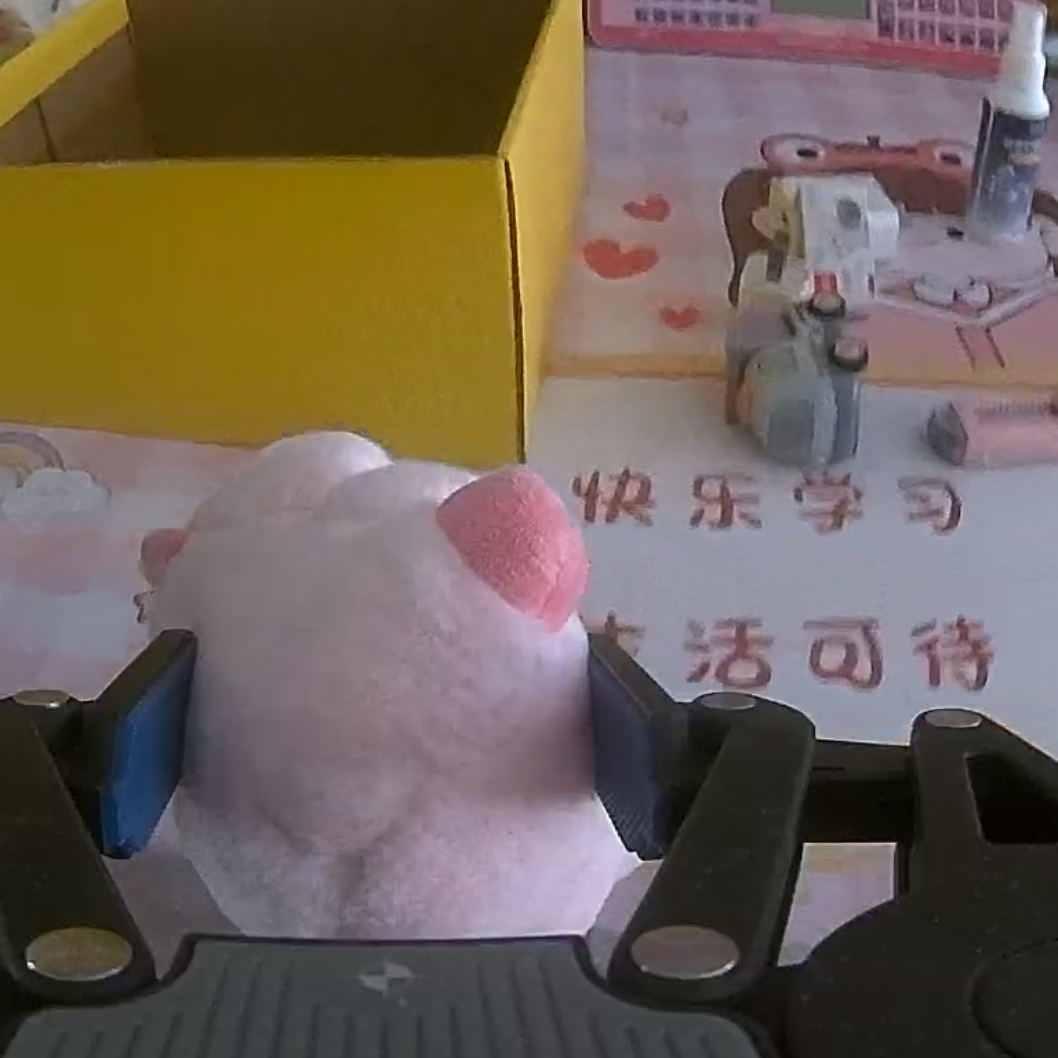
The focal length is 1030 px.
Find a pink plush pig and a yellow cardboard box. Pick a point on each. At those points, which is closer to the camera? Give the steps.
Pink plush pig: pixel (386, 740), depth ≈ 11.0 cm
Yellow cardboard box: pixel (233, 210), depth ≈ 30.5 cm
Compare the depths: 11.0 < 30.5
Answer: pink plush pig
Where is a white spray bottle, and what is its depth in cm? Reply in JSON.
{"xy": [1007, 160], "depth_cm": 40.4}
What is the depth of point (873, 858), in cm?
22.6
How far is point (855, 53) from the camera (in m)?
0.601
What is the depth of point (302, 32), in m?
0.476
